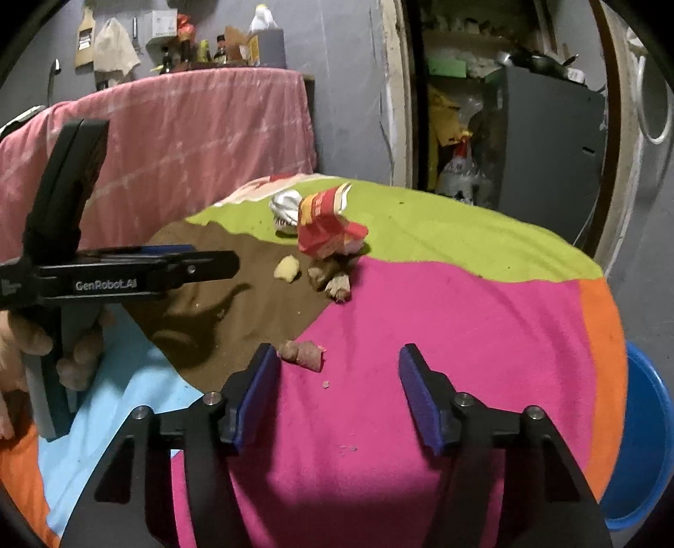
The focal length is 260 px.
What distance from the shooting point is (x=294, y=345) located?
128mm

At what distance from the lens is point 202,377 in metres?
0.118

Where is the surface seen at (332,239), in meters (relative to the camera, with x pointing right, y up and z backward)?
(-0.001, 0.026, -0.161)

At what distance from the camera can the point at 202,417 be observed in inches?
2.52

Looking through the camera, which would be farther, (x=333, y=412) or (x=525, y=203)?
(x=525, y=203)

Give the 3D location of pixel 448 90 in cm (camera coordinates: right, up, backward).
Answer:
(74.8, 124.3, -122.5)

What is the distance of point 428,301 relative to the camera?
0.150m

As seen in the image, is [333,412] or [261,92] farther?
[261,92]

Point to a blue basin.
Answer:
(645, 439)

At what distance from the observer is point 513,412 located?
6.4 cm

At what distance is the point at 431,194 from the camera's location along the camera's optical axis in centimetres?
29.4

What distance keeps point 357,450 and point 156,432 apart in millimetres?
77

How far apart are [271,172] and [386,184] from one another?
1.127 feet

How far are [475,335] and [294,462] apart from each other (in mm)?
109

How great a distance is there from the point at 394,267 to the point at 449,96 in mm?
1752

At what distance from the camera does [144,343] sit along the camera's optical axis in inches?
5.41

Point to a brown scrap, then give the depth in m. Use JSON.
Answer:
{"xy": [301, 354], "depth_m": 0.125}

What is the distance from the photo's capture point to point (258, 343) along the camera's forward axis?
0.138 m
